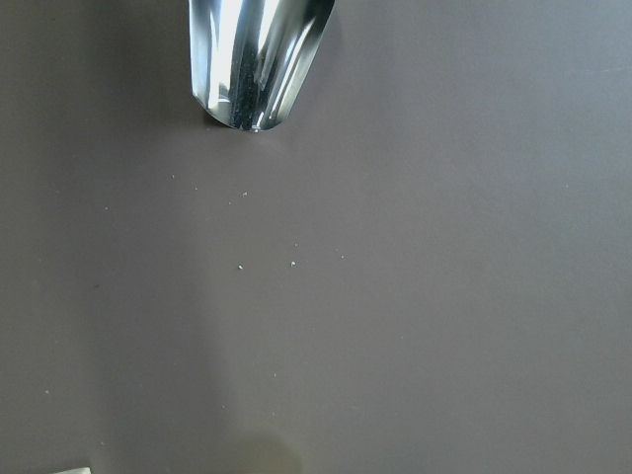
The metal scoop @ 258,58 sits 31.3 centimetres from the camera.
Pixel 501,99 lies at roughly 34.9 centimetres from the camera.
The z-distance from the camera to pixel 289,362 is 35.3 centimetres.
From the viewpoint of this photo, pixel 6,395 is 34.0 centimetres away.
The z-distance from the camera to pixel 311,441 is 35.9 centimetres.
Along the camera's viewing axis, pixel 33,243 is 33.3 centimetres out.
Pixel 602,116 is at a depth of 35.6 centimetres.
